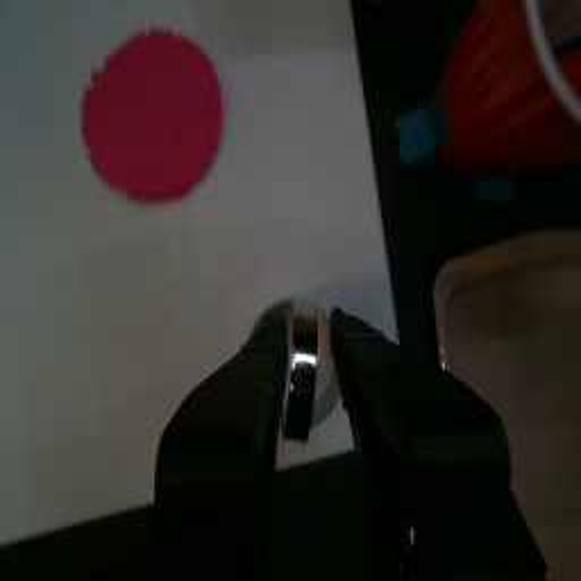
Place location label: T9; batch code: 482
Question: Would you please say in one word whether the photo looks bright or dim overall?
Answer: Dim

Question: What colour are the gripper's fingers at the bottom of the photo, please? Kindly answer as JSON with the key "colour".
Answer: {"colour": "black"}

Question: In this picture, how far from the camera is point (491,382)?
Answer: 22.9 centimetres.

Question: Give me the depth of the spot at (511,318).
Answer: 23.2 centimetres.

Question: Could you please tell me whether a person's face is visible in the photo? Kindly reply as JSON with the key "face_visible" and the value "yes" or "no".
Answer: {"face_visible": "no"}

Question: Depth to point (507,325), please.
Answer: 23.1 centimetres.

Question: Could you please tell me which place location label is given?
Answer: The place location label given is T9.

Question: Please report the distance between the lens and point (541,334).
Answer: 23.2 centimetres.

